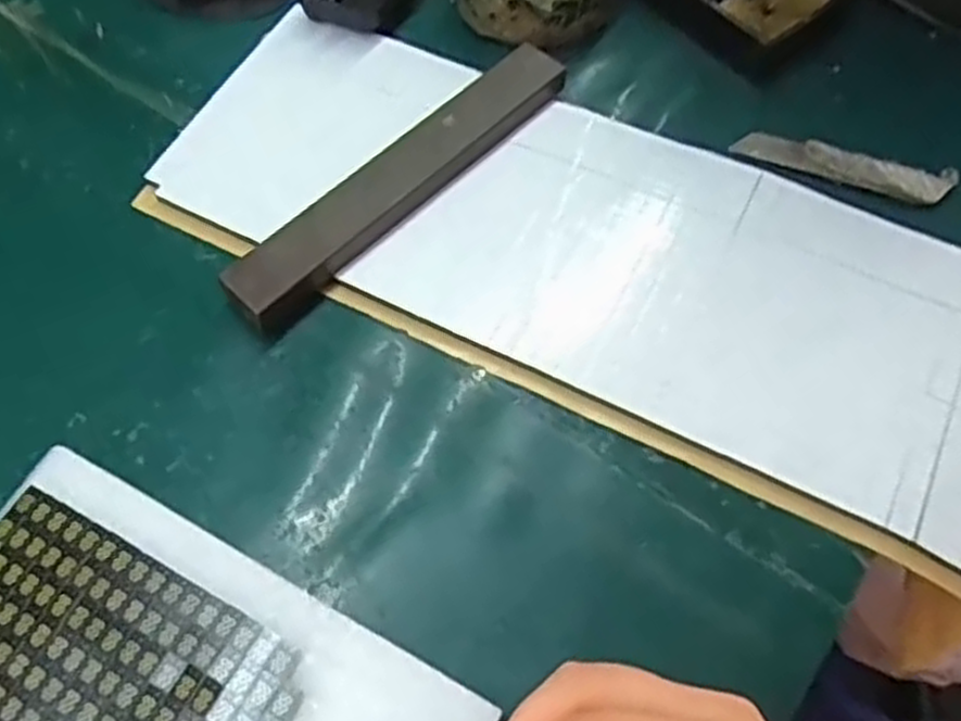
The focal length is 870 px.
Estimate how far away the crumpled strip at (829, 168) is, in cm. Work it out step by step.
Edges: (731, 145), (950, 191)
Physical size: about 11.3 cm
Apparent size = sqrt((950 - 731)^2 + (191 - 145)^2) = 224 px
Depth = focal length * physical size / apparent size = 870 * 11.3 / 224 = 43.9 cm
